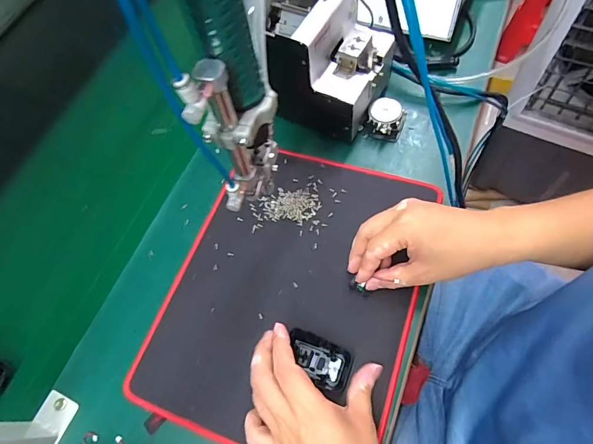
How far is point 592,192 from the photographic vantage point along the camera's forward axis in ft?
1.221

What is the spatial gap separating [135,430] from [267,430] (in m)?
0.146

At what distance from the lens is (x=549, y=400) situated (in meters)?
0.318

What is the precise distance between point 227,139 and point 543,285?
1.543ft

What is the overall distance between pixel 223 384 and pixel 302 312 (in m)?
0.111

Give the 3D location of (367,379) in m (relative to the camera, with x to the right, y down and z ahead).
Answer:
(0.069, 0.152, 0.378)

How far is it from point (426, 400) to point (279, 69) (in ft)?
1.575

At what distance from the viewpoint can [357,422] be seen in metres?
0.340

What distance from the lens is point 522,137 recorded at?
969mm

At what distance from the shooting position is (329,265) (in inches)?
17.84

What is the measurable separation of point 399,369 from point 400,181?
0.222 meters

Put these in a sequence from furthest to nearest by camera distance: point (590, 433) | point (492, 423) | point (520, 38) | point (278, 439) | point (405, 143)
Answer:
point (520, 38) > point (405, 143) > point (492, 423) > point (278, 439) > point (590, 433)

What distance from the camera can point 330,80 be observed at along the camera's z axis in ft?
1.562

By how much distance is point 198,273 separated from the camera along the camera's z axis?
46.4 cm

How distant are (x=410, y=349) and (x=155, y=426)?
27.6 cm

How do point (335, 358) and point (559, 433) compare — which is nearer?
point (559, 433)

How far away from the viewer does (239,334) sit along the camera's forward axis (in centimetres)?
42.9

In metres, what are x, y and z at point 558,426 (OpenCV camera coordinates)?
(0.201, 0.157, 0.300)

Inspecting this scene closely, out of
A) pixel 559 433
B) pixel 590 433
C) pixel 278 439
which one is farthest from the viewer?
pixel 278 439

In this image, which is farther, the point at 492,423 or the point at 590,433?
the point at 492,423

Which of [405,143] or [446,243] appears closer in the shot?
[446,243]

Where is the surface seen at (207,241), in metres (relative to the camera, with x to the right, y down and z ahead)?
(-0.110, 0.024, 0.482)

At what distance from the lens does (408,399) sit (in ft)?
2.686
